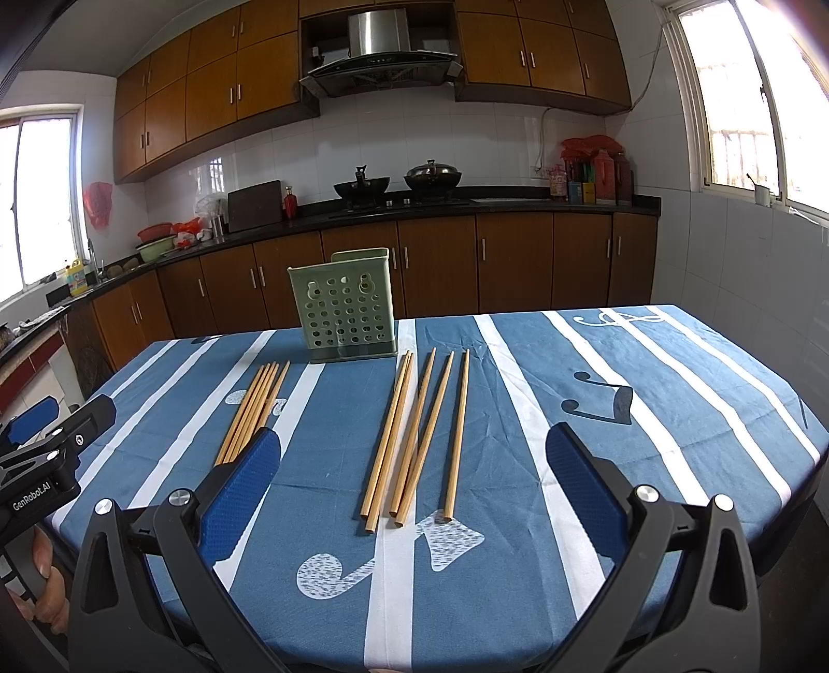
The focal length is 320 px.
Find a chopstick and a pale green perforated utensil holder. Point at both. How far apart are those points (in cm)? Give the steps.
Chopstick: pixel (465, 372), depth ~ 40.1 cm
Pale green perforated utensil holder: pixel (343, 297), depth ~ 41.8 cm
Gap across the image ~ 18.5 cm
Depth gap = 41.8 - 40.1 = 1.7 cm
Distance = sqrt(gap across the image**2 + depth gap**2) = sqrt(18.5**2 + 1.7**2) = 18.6 cm
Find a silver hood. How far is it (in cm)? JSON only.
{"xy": [395, 69], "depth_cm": 130.8}
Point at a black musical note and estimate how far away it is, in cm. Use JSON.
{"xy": [623, 398], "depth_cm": 31.7}
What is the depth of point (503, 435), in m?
0.296
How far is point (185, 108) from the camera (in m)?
1.254
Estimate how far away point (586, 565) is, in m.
0.158
